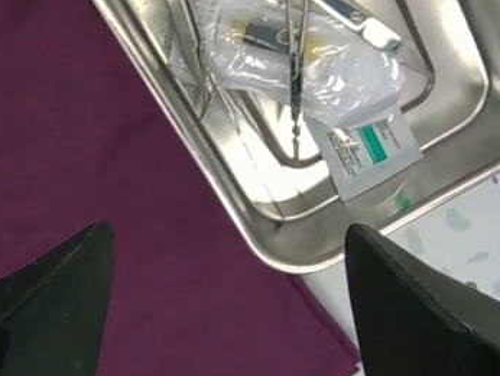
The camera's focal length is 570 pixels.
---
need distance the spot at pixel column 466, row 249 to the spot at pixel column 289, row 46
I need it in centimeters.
about 16.4 cm
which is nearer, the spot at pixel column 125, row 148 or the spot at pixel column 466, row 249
the spot at pixel column 125, row 148
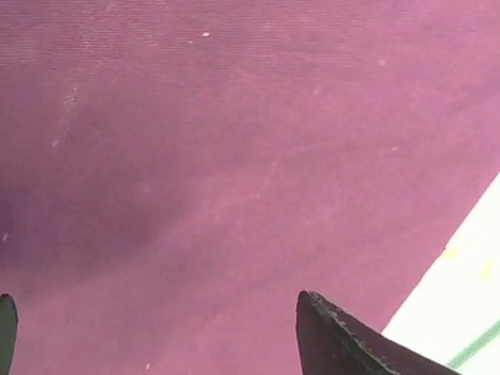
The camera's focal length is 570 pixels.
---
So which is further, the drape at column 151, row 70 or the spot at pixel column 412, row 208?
the spot at pixel column 412, row 208
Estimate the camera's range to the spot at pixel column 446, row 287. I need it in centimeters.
about 28.7 cm
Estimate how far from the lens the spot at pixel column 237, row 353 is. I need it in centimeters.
about 22.7 cm
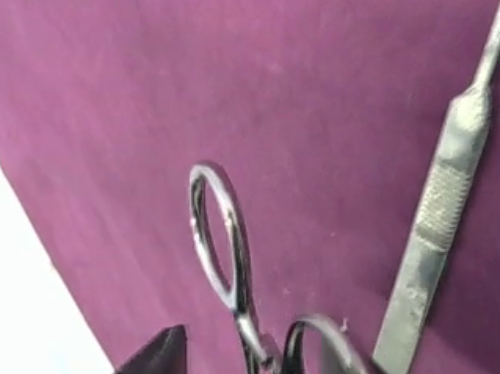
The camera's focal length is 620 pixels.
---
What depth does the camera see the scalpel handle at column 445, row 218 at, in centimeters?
about 12.7 cm
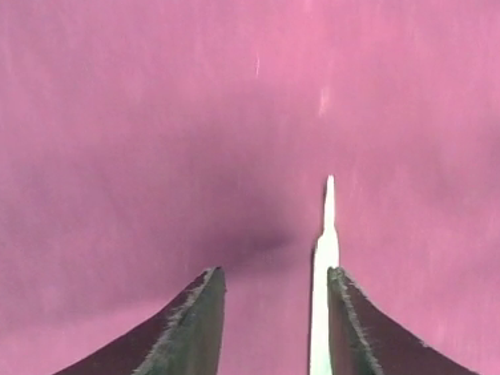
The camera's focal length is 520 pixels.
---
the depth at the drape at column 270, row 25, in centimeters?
about 14.5 cm
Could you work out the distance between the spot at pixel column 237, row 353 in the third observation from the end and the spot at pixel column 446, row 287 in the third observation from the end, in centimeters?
about 11.9 cm
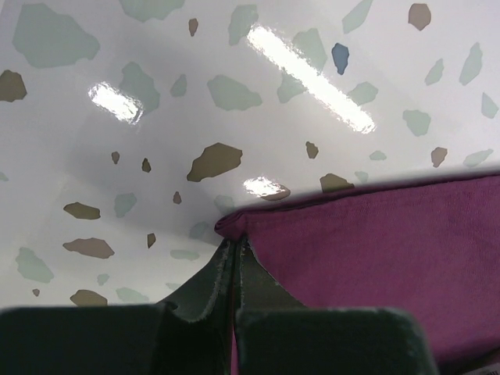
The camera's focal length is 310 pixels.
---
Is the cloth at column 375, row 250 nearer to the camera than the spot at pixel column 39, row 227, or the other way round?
the spot at pixel column 39, row 227
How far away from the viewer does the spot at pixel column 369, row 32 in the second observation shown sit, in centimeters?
about 18.5 cm
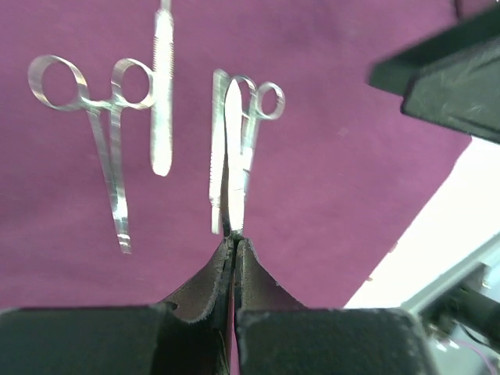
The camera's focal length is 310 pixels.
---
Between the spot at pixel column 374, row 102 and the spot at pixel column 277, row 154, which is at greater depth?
the spot at pixel column 374, row 102
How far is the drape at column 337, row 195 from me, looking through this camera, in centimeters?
about 31.6 cm
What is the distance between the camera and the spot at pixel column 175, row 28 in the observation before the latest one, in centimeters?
about 9.9 cm
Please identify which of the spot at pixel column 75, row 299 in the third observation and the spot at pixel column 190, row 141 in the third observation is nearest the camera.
the spot at pixel column 190, row 141 in the third observation
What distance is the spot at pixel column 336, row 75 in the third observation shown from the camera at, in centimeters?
about 13.6 cm
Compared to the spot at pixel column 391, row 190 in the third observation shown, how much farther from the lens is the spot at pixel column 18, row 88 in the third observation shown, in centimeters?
about 16.7 cm
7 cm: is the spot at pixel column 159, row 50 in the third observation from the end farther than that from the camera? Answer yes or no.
yes
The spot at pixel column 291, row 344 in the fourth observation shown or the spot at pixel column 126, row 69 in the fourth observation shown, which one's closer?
the spot at pixel column 126, row 69 in the fourth observation shown
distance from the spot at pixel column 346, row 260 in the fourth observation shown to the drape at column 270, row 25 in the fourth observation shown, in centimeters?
about 7.9 cm
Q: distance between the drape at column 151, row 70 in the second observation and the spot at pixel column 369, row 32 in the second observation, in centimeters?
about 7.4 cm
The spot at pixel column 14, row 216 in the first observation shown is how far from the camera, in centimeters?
about 29.2 cm
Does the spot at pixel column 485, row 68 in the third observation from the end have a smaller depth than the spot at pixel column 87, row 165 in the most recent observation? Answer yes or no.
yes
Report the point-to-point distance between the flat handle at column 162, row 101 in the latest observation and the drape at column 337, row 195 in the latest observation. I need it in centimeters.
about 19.7 cm
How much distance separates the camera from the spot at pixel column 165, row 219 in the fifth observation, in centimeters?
about 13.7 cm
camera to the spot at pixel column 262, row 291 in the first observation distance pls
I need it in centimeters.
about 32.6 cm
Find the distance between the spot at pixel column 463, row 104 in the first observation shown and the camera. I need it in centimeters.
about 30.7 cm
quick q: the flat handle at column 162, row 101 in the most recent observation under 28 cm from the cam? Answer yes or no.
yes
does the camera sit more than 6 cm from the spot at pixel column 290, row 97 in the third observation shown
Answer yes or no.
yes
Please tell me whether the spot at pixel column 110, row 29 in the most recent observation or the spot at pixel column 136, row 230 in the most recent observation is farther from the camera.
the spot at pixel column 136, row 230 in the most recent observation
